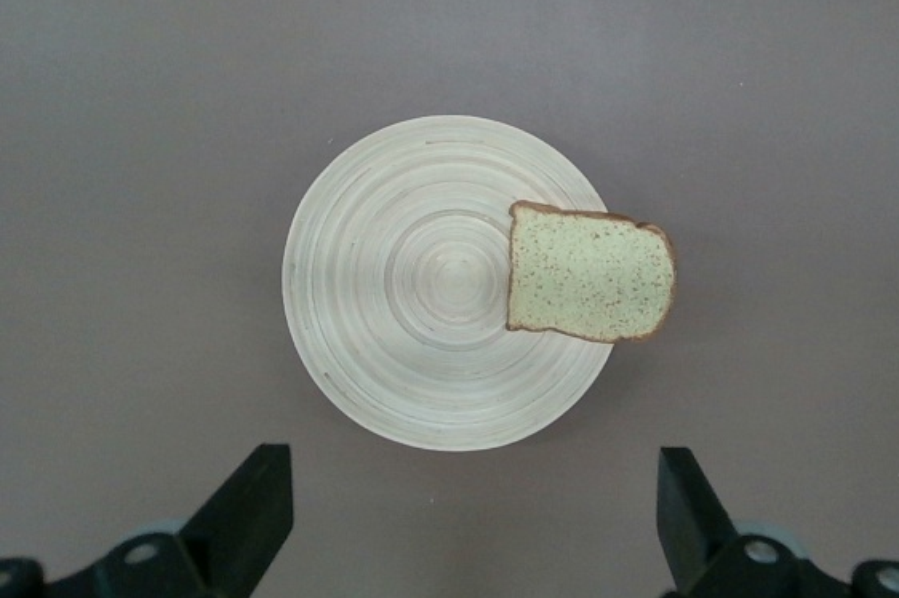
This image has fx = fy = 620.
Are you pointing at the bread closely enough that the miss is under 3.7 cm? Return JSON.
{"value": false}
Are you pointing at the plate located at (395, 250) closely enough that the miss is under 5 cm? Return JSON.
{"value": false}
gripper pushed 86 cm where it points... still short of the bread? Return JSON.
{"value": false}
